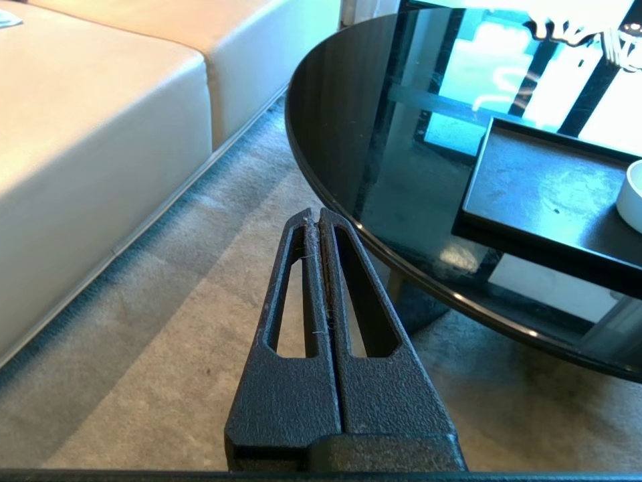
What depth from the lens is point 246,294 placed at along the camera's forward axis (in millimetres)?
988

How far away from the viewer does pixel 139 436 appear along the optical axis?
0.730 m

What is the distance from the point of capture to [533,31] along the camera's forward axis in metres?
0.996

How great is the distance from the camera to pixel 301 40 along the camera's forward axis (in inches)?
51.62

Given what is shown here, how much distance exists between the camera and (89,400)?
30.05 inches

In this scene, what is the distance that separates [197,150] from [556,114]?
0.722 metres

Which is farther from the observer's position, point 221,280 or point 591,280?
point 221,280

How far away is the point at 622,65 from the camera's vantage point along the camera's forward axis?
0.901m

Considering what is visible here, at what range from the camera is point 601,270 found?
0.517m

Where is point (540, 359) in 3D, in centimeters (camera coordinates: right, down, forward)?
(44.5, 24.4, 92.8)

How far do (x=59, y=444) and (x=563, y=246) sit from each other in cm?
82.7

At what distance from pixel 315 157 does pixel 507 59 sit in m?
0.522

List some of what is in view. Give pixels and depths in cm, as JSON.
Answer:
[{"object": "carpet", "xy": [172, 321], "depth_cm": 90.8}]

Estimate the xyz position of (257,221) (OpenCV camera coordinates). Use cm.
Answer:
(-17.0, -4.8, 113.5)

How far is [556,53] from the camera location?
3.045 ft

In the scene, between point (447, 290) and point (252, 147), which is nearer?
point (447, 290)

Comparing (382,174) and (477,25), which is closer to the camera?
(382,174)

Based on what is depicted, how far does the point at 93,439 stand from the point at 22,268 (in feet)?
1.065
